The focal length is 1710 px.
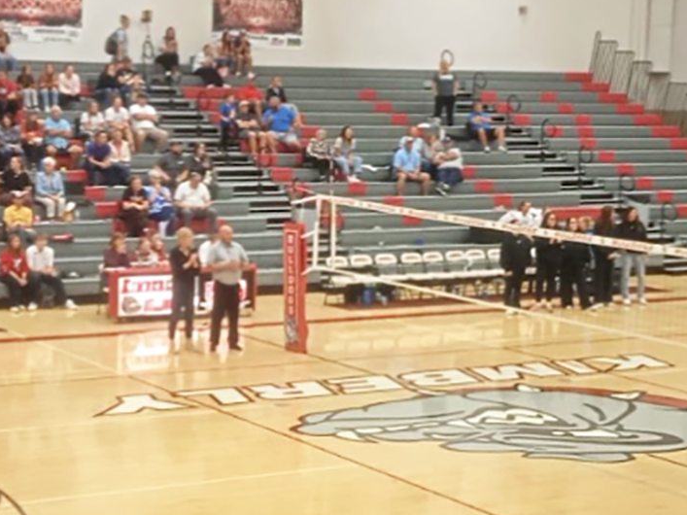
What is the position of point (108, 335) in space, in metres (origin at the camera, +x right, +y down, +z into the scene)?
(-3.11, 1.04, 22.89)

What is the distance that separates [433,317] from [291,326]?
13.5 ft

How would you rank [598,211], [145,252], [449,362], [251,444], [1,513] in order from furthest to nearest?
1. [598,211]
2. [145,252]
3. [449,362]
4. [251,444]
5. [1,513]

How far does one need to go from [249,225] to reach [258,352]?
8.21 m

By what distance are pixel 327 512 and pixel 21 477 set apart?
2806mm

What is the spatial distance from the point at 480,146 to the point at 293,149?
4.46 m

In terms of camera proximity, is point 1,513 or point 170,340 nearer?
point 1,513

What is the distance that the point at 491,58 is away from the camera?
39.0m

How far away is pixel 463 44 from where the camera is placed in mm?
38569

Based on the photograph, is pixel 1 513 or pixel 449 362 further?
pixel 449 362

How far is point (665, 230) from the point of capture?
33.6 meters

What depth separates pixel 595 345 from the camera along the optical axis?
879 inches

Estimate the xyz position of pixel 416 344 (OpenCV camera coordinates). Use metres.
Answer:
(0.95, 1.13, 22.31)

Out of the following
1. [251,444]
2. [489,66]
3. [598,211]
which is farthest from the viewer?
[489,66]

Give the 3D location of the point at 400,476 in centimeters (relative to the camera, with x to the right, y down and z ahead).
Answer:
(49, 185, 1449)

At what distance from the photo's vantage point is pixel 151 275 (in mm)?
24340

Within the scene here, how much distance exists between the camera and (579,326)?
2454 cm

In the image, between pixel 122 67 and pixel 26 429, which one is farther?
pixel 122 67

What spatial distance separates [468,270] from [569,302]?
201 cm

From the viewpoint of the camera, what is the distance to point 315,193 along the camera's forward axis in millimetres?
30891

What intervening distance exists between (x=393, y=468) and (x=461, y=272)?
12.7 metres

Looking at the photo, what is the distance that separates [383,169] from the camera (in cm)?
3284

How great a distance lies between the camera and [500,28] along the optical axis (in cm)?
3900
